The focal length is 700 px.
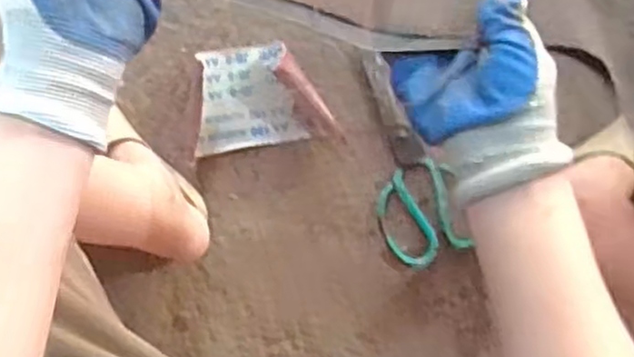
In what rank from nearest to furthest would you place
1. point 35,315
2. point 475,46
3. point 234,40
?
point 35,315 → point 475,46 → point 234,40

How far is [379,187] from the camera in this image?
74.2cm

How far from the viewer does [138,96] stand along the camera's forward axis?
725 millimetres

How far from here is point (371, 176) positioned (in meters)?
0.743

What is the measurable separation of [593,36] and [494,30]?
0.091 metres

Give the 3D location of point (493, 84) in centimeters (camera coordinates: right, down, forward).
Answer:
(9.6, -5.3, 39.3)

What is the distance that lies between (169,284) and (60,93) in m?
0.437

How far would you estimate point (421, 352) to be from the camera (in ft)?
2.496

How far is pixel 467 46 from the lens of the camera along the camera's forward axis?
0.425 m

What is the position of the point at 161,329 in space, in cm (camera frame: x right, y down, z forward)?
(-16.3, 15.5, 74.0)

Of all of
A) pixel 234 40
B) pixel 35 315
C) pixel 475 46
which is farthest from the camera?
pixel 234 40

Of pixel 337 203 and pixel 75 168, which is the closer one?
pixel 75 168

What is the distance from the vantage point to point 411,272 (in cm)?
74.9

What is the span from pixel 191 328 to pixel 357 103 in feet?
0.947

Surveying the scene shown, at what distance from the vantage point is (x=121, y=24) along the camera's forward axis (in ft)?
1.141

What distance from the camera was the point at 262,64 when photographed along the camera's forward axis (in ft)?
2.368

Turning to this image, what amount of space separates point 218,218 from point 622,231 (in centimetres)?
37.2

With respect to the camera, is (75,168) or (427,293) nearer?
(75,168)

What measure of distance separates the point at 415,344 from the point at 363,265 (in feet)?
0.314

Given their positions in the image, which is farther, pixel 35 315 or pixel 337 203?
pixel 337 203

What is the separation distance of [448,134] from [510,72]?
0.048 m

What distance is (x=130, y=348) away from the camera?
0.402 meters

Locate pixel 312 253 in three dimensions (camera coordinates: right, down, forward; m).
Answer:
(-0.006, 0.077, 0.752)
